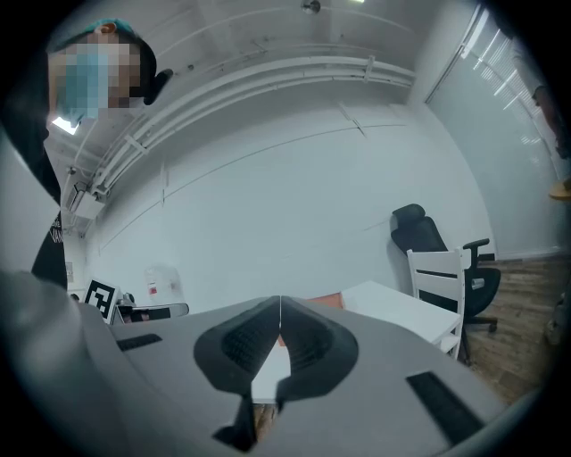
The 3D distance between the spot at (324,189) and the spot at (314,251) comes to 21.0 inches.
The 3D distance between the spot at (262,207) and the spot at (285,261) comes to 19.4 inches.
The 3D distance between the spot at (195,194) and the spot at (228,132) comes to 33.7 inches.
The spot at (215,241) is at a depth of 45.2 inches.
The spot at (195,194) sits 49.6 inches from the camera.
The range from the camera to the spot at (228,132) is 54.3 inches.
